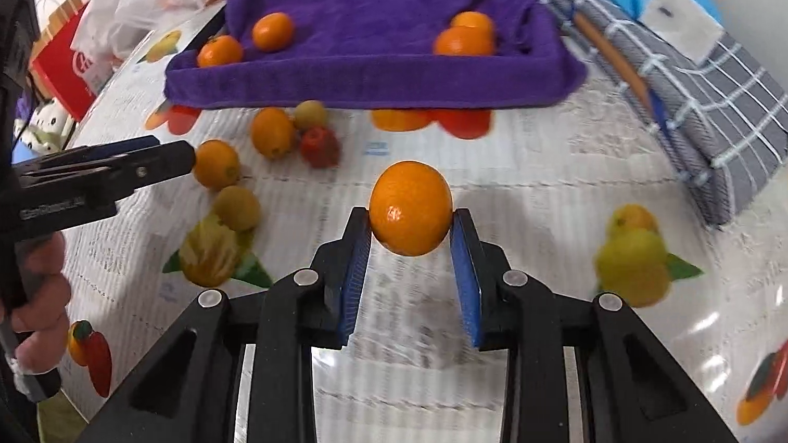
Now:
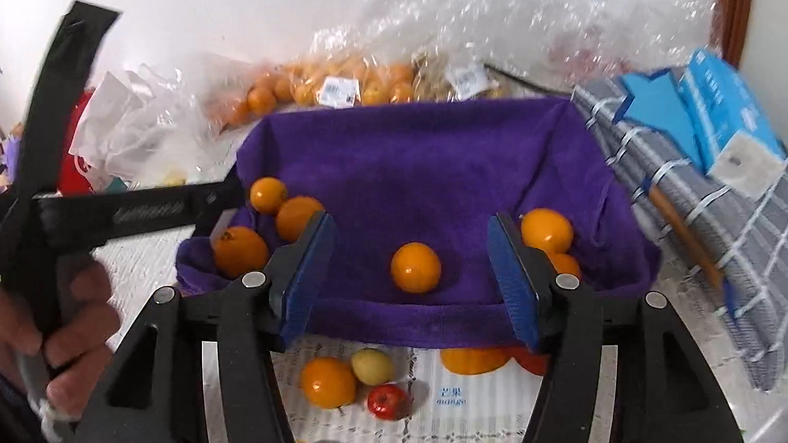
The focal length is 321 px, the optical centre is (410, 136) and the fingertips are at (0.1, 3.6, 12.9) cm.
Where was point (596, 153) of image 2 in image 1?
out of view
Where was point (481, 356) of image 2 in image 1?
[407, 116]
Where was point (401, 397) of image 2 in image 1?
[331, 139]
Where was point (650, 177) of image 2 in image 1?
[573, 3]
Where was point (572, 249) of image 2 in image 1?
[493, 40]
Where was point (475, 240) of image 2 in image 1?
[415, 36]
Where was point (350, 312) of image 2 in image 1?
[298, 72]
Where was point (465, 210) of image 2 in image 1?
[410, 22]
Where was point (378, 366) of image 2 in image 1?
[315, 112]
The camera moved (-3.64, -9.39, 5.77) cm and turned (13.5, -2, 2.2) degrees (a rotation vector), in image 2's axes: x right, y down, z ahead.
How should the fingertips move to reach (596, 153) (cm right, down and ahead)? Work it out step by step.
In image 1: out of view, so can't triangulate
Depth by eye: about 22.5 cm
Right of the camera: about 14.8 cm
Down from the camera: about 1.4 cm
From the fingertips = (right, down, depth) - fingertips = (14.8, 1.4, 22.5) - (0.1, 3.6, 12.9) = (14.7, -2.2, 9.6) cm
Is that point where the fingertips would close? no
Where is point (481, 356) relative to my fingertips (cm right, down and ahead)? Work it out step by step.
In image 1: (407, 116)
Lens distortion: too large to triangulate
Depth by eye: about 15.6 cm
Right of the camera: about 4.3 cm
Down from the camera: about 13.2 cm
From the fingertips = (right, down, depth) - fingertips = (4.3, 13.2, 15.6) - (0.1, 3.6, 12.9) = (4.2, 9.6, 2.7) cm
Is that point where the fingertips would close? no
